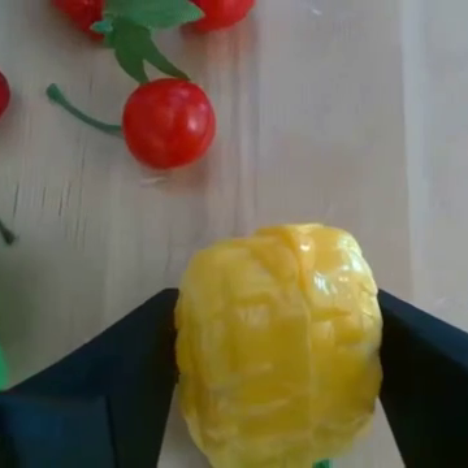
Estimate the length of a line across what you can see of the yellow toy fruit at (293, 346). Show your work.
Real size ≈ 4.1 cm
Endpoints: (177, 346), (378, 346)
Size in the image = 378 - 177 = 201 px
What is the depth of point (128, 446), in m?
0.069
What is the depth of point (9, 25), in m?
0.134
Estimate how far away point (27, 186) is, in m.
0.127
